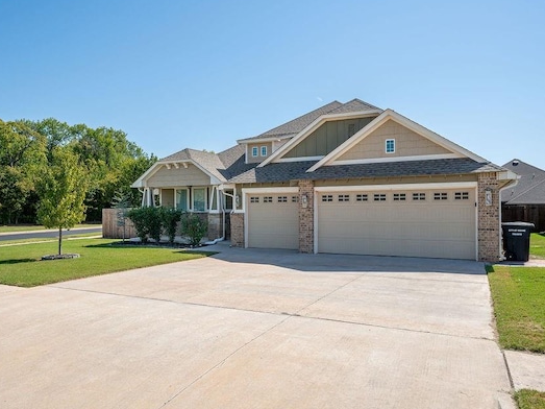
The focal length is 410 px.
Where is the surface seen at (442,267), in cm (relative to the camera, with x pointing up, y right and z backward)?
(-185, 497, -1216)

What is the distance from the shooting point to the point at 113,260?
1365cm

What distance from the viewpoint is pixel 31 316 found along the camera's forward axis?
6669mm

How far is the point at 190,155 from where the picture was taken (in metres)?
23.5

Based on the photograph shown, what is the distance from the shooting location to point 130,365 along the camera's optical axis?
462 centimetres

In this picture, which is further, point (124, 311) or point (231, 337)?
point (124, 311)

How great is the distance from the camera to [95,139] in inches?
2401

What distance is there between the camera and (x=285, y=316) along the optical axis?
6.72 m

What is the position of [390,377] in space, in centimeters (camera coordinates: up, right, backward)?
(-183, 125, -438)

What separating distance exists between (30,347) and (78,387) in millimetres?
1651

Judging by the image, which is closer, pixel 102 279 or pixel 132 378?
pixel 132 378

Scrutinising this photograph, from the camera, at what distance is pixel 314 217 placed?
15875 millimetres

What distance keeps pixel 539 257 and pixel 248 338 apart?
13.3 meters

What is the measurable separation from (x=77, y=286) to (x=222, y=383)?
6.55 meters

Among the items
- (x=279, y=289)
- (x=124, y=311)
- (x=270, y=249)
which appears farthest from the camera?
(x=270, y=249)

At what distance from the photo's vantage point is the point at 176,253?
52.2 feet

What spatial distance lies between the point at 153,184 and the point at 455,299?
2034 centimetres

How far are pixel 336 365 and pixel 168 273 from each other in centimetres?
740

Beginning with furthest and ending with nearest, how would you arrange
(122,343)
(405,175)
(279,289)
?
(405,175)
(279,289)
(122,343)

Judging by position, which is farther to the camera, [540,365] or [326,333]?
[326,333]

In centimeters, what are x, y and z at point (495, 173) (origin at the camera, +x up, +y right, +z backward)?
(97, 703, -1318)

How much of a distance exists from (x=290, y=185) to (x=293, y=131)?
6319mm

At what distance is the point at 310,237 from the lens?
15820 mm
